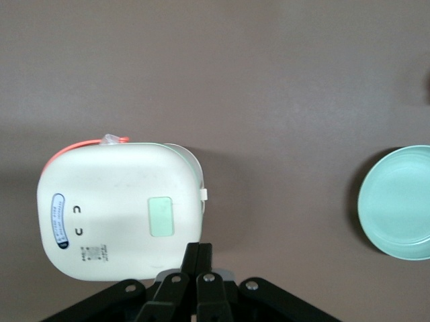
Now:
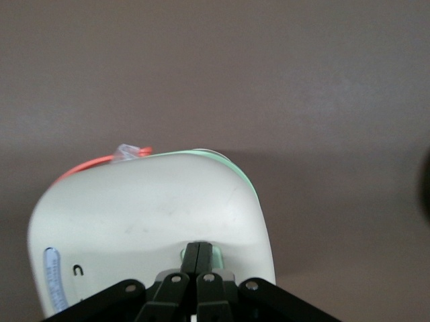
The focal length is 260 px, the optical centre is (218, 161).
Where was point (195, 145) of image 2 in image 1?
[170, 140]
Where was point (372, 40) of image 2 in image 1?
[321, 76]
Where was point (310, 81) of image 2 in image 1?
[268, 102]
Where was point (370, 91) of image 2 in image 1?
[315, 116]
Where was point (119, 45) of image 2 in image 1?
[121, 54]
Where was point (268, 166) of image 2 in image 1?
[226, 164]
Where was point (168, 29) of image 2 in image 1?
[161, 47]
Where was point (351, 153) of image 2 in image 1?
[294, 163]
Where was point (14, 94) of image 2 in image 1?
[33, 81]
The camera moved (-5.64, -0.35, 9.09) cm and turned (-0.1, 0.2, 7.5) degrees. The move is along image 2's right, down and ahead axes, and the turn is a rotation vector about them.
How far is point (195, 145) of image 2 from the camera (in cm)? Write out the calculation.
Match in image 1: (170, 140)
Lens distortion: small
Corrected for the turn = (170, 140) rotated by (0.1, -0.2, -7.5) degrees = (167, 146)
Shift in x = 167 − 195 = -28 px
Pixels from centre = 167 − 218 = -51 px
Depth = (focal length × move right − pixels from centre × move ahead) ÷ shift = (260 × (-5.64) − (-51) × 9.09) ÷ (-28) = (-1466.4 − (-463.59)) ÷ (-28) = -1002.81 ÷ (-28) = 35.8 cm
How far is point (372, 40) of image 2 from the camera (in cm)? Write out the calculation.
Match in image 1: (321, 76)
Lens distortion: small
Corrected for the turn = (321, 76) rotated by (0.1, -0.2, -7.5) degrees = (308, 63)
Shift in x = 308 − 372 = -64 px
Pixels from centre = 308 − 218 = 90 px
Depth = (focal length × move right − pixels from centre × move ahead) ÷ shift = (260 × (-5.64) − 90 × 9.09) ÷ (-64) = (-1466.4 − 818.1) ÷ (-64) = -2284.5 ÷ (-64) = 35.7 cm
